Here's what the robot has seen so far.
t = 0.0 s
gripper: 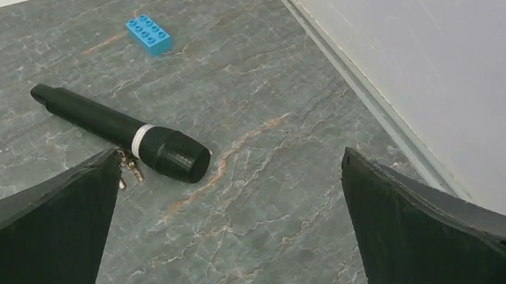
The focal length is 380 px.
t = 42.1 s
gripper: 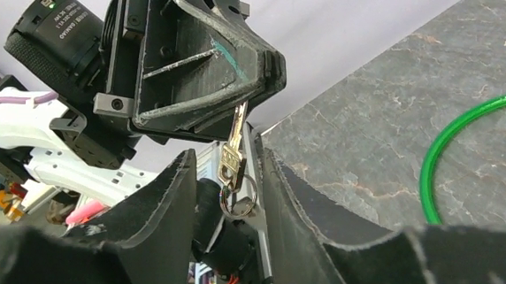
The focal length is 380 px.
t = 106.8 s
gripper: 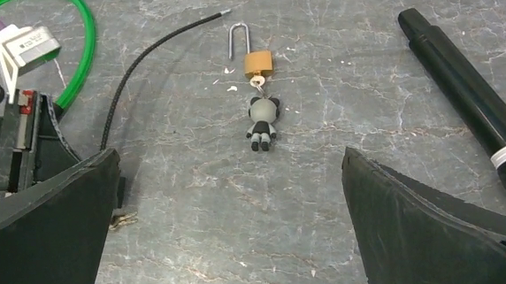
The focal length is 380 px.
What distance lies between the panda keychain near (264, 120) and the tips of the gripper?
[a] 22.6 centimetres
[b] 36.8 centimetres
a
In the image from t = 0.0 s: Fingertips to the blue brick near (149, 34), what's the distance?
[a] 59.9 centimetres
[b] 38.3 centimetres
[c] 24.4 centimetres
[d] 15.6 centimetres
b
